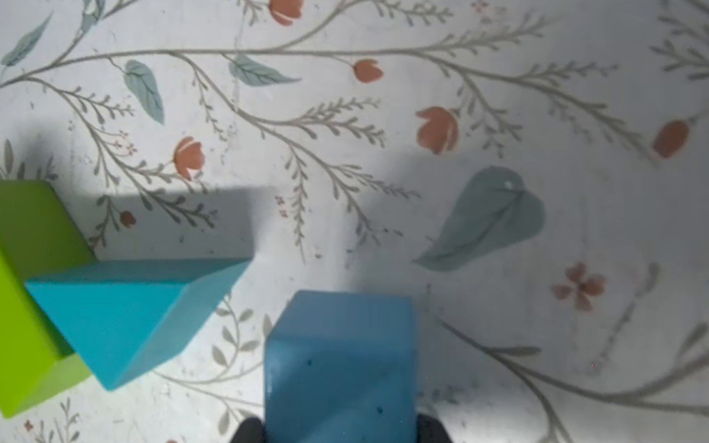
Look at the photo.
[request] From where the camera stands, is the teal triangular wedge at (127, 314) or the light blue rectangular wooden block at (339, 385) closer?
[reply] the light blue rectangular wooden block
[request] Tell me if point (345, 435) is farther away than point (560, 2).
[reply] no
[request] Is point (180, 383) further back in the scene than point (294, 74)?
[reply] yes
[request] what depth is point (578, 107) at
[reply] roughly 11.2 centimetres
[request] What's the range from the camera to point (341, 278)?
[reply] roughly 13.4 centimetres
[request] How far is it from the teal triangular wedge at (127, 314) over to the light blue rectangular wooden block at (339, 385)?
[reply] roughly 6.6 centimetres
[request] Judging from the image, how far is point (578, 107) from point (294, 74)?
[reply] roughly 7.6 centimetres
